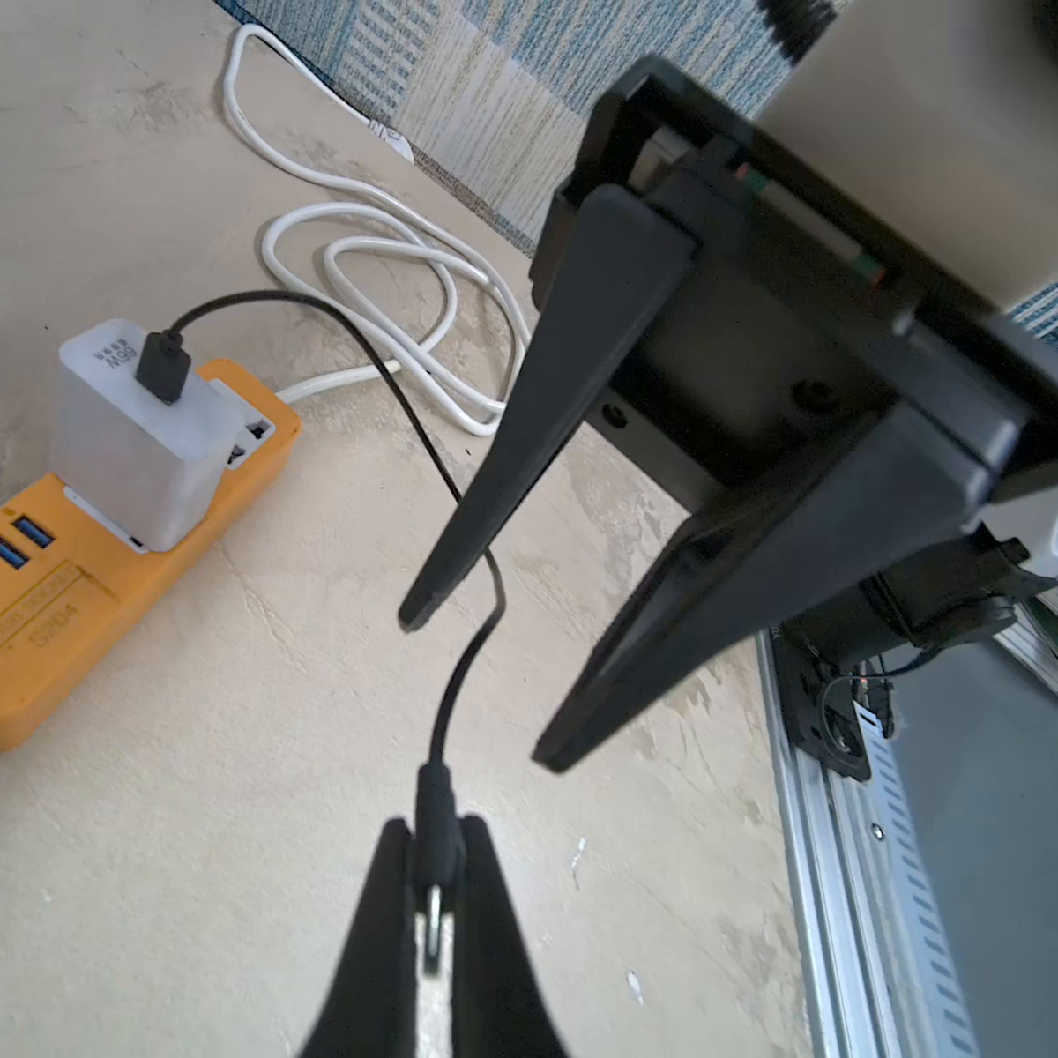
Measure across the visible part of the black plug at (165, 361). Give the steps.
Physical size ≈ 1.8 cm
Endpoints: (155, 395), (174, 332)
Size in pixels = √((174 − 155)² + (395 − 332)²) = 66 px
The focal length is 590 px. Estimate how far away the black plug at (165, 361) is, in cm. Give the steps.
Distance = focal length × physical size / size in pixels = 590 × 1.8 / 66 = 16.1 cm
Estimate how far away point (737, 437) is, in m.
0.121
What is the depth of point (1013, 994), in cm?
37.0
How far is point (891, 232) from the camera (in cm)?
9.8
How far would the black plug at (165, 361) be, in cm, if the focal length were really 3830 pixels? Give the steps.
Distance = focal length × physical size / size in pixels = 3830 × 1.8 / 66 = 104.5 cm
